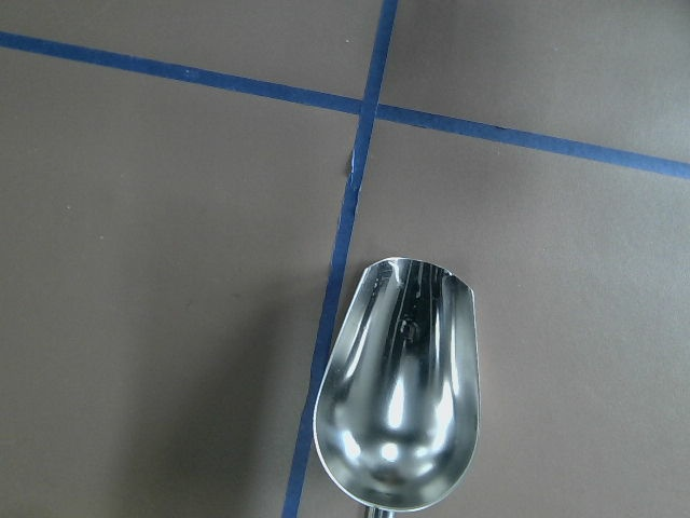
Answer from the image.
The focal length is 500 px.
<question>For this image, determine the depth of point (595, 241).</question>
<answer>about 33.8 cm</answer>
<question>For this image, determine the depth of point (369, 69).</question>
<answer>about 33.6 cm</answer>
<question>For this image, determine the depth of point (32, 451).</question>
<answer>about 33.5 cm</answer>
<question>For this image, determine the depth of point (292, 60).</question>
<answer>about 33.6 cm</answer>
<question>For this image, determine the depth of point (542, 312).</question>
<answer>about 33.8 cm</answer>
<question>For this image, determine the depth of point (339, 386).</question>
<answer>about 31.0 cm</answer>
